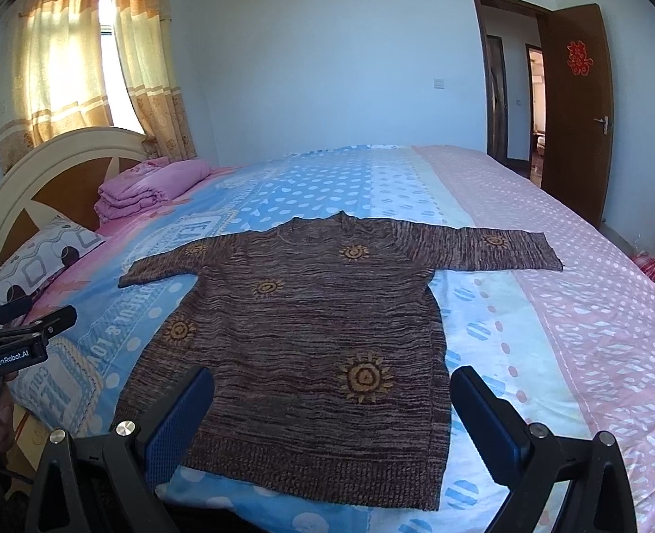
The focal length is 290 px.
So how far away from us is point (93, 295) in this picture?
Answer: 491 mm.
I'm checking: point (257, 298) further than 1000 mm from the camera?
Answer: No.
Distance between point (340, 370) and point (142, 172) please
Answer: 1511 mm.
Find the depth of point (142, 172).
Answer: 1224 mm.
